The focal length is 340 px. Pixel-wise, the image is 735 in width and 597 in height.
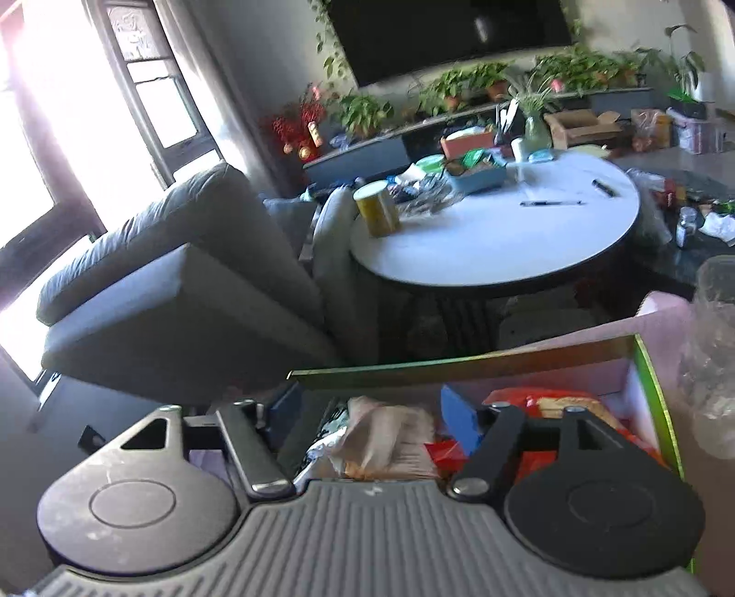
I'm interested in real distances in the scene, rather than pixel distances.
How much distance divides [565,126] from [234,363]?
7.099 ft

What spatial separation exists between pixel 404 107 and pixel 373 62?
0.384 metres

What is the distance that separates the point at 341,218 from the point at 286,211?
0.629ft

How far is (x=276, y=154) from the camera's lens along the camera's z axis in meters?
2.063

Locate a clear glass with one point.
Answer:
(712, 368)

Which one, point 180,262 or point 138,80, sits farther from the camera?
point 138,80

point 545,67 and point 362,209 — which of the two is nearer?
point 362,209

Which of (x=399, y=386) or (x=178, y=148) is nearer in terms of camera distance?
(x=399, y=386)

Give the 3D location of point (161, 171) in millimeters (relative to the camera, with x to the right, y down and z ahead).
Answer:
(-1081, -688, 1407)

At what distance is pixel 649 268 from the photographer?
1.704ft

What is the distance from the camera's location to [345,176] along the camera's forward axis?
2119 millimetres

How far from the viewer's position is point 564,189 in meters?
0.693

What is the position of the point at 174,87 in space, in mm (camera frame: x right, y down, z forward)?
(-1254, -1388, 1567)

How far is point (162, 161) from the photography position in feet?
4.600

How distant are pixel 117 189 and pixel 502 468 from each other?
5.639 ft

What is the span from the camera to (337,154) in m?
2.032

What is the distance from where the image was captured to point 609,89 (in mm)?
1527

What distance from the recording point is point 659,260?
1.694 feet
